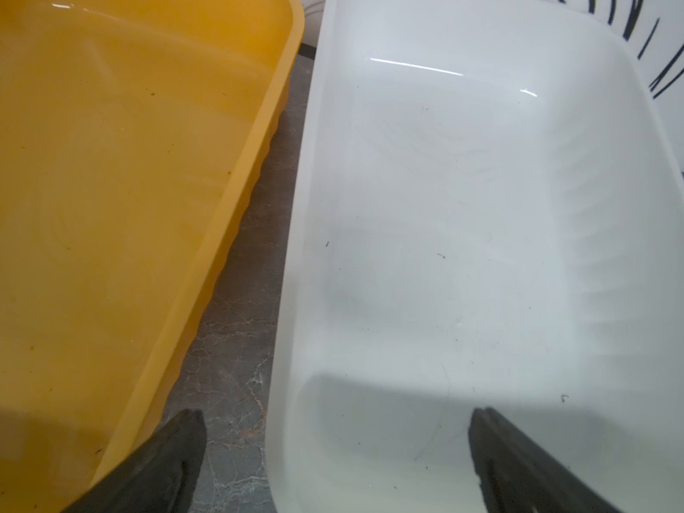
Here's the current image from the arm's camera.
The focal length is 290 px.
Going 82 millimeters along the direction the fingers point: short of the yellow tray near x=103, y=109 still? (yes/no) Yes.
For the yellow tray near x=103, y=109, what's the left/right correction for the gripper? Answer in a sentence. To line the gripper up with the yellow tray near x=103, y=109, it needs to move 18.2 centimeters left.
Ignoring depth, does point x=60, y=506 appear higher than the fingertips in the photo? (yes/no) No.
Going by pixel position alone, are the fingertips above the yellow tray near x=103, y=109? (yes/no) No.
